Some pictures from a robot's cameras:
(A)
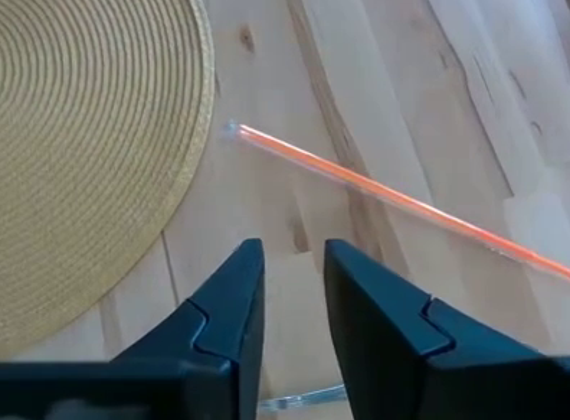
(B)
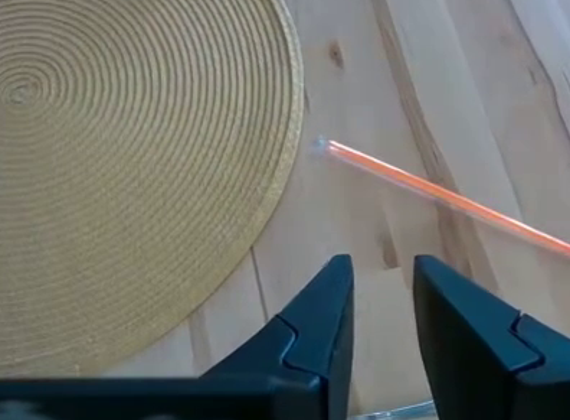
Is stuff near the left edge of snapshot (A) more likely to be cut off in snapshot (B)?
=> no
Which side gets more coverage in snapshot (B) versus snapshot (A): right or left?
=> left
